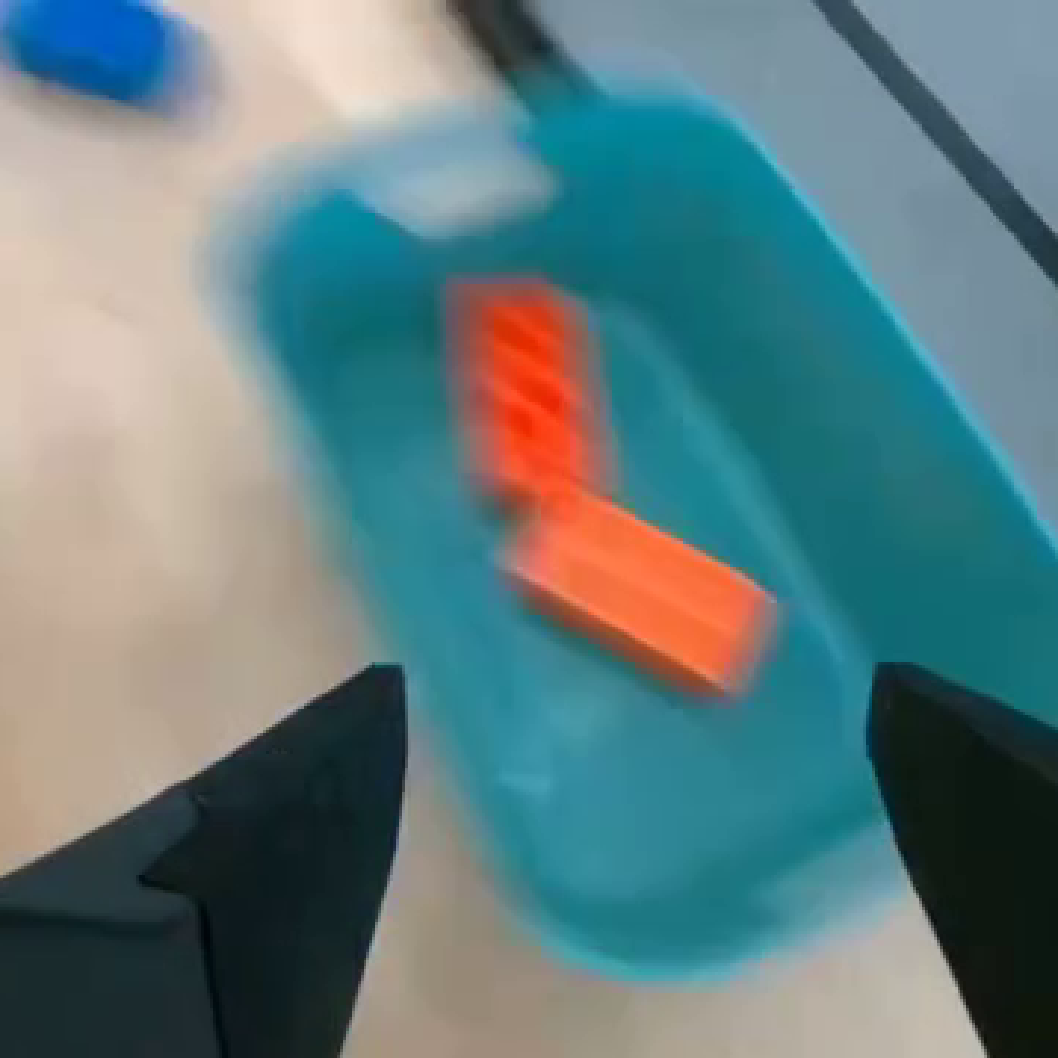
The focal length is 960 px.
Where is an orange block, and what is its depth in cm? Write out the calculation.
Position in the image: (630, 586)
Opposite edges: (611, 645), (670, 535)
Size in pixels = √((670 − 611)² + (645 − 535)²) = 125 px
True size ≈ 3.4 cm
Distance = focal length × true size ÷ size in pixels = 960 × 3.4 ÷ 125 = 26.1 cm
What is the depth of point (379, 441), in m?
0.285
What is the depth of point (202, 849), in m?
0.063
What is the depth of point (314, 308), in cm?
24.9
